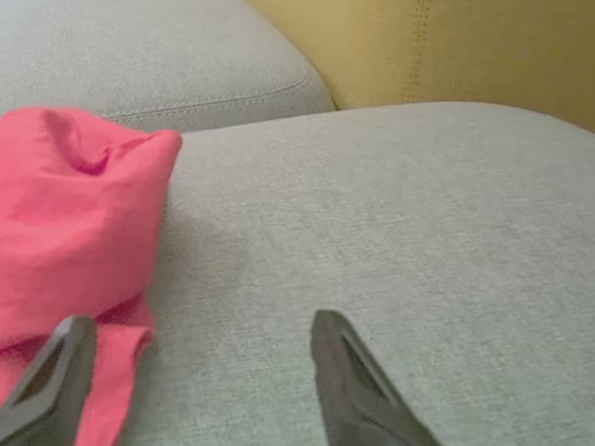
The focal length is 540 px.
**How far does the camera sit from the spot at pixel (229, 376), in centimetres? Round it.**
17

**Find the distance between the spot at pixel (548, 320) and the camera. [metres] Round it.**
0.21

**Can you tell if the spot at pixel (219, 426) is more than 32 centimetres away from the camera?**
No

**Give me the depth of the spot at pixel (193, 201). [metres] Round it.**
0.27

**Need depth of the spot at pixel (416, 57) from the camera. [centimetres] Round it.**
51

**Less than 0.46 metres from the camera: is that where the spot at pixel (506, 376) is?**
Yes

